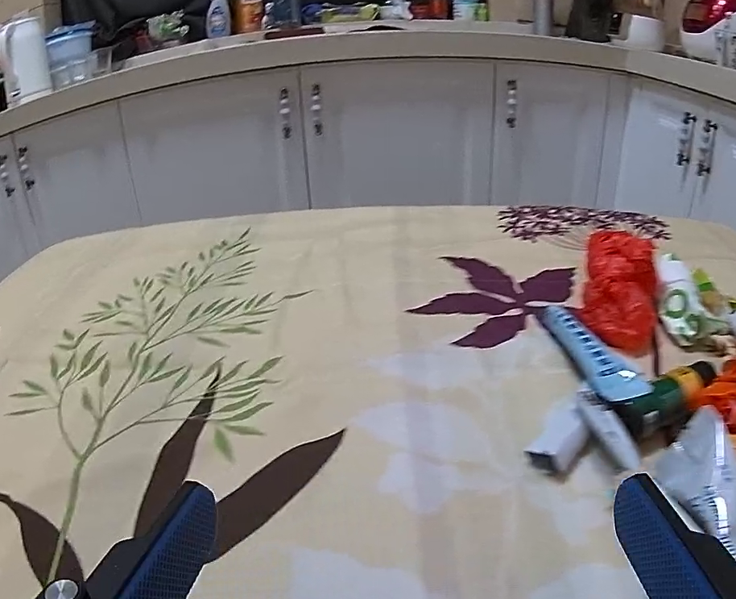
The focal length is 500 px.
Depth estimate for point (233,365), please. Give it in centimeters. about 27 centimeters
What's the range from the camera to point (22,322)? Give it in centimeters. about 33 centimeters
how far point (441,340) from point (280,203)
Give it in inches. about 38 inches
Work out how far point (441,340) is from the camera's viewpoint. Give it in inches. about 11 inches
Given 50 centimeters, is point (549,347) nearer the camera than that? yes
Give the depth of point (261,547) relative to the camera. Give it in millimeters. about 166 millimeters
